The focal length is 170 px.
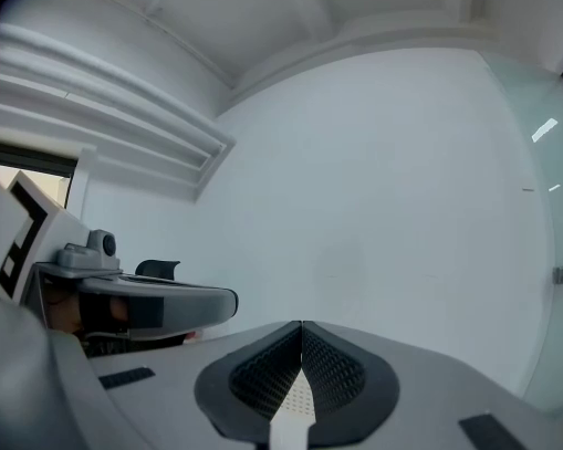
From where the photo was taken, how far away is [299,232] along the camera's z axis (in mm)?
894

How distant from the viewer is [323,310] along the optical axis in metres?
0.762

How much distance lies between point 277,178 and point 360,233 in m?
0.591

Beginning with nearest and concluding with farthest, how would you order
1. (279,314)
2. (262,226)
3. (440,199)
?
1. (440,199)
2. (279,314)
3. (262,226)

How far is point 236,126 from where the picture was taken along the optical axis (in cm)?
134.2

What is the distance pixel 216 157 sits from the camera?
4.621 ft

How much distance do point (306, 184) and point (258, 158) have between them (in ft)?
1.456

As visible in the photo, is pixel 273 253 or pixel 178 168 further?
pixel 178 168

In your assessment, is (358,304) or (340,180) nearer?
(358,304)

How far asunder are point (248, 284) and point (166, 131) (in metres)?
1.267

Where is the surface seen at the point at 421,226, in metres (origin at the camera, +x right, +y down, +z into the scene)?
(0.601, -0.004, 0.573)

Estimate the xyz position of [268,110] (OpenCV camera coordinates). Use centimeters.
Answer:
(-12.1, -87.9, 116.4)

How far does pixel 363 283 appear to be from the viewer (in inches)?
26.73

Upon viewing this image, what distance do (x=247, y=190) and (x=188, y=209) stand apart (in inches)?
27.16

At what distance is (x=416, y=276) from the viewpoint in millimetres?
557

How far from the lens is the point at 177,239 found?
1361 mm

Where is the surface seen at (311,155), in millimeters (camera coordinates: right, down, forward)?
(163, -401, 914)

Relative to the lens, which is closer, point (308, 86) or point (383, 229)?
point (383, 229)

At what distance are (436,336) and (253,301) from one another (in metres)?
1.015

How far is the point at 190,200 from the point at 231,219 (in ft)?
1.943

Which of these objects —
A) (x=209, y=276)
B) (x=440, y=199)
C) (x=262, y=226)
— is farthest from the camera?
(x=209, y=276)

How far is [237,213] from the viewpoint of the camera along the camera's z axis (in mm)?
1169

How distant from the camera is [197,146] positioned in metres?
1.299
